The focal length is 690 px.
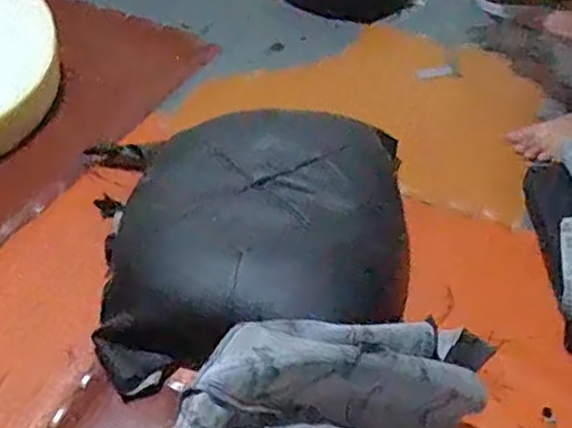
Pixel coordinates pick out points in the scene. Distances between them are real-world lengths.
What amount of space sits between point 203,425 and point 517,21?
1201 mm

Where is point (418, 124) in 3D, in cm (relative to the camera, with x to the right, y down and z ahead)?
(23.5, -15.9, 121.5)

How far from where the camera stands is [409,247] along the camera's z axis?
100.1cm

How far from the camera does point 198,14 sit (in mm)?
1727

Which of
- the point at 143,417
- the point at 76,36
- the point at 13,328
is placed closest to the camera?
the point at 143,417

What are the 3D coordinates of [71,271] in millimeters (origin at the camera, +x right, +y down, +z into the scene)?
(-290, 78, 943)

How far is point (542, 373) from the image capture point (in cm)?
85.6

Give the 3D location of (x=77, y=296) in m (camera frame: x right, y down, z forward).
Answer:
(-0.274, 0.109, 0.915)

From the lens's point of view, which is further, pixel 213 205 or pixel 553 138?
pixel 553 138

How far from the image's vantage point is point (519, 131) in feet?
3.852

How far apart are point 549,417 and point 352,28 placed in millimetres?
920

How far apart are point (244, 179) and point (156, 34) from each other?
0.578 metres

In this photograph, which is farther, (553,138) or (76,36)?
(76,36)

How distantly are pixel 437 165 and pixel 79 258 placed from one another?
0.582 meters

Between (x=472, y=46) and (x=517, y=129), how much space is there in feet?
1.065

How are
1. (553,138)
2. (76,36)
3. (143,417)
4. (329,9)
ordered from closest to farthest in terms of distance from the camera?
(143,417) < (553,138) < (76,36) < (329,9)

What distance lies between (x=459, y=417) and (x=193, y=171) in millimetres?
480

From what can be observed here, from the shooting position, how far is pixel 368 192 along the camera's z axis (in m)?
0.932

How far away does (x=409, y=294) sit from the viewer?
3.083 feet

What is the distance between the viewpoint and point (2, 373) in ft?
2.762

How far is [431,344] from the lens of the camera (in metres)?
0.818

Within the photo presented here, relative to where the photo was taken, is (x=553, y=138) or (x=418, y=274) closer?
(x=418, y=274)

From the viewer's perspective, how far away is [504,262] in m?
0.994
